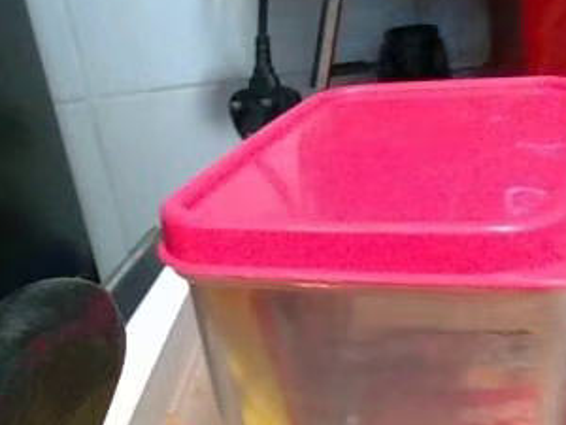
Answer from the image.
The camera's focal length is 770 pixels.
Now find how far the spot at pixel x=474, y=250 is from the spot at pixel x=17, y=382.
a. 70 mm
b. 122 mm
a. 70 mm
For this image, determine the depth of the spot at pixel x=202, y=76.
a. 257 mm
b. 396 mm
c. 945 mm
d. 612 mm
d. 612 mm
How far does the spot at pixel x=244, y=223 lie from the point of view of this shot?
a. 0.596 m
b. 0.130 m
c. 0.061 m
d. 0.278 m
b. 0.130 m
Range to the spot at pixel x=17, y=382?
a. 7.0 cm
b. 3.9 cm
a. 7.0 cm
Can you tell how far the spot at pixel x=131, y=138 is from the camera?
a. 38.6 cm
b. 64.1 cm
b. 64.1 cm
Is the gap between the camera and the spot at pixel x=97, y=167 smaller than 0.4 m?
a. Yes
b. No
b. No
